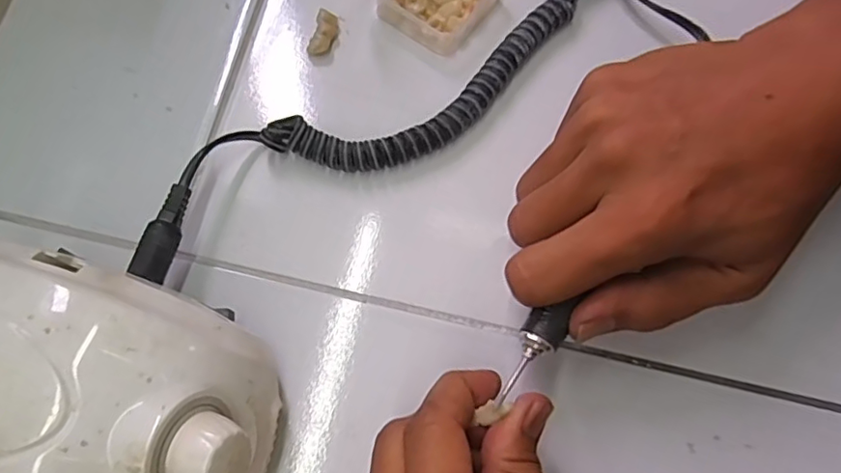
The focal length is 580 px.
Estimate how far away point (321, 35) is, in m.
0.304
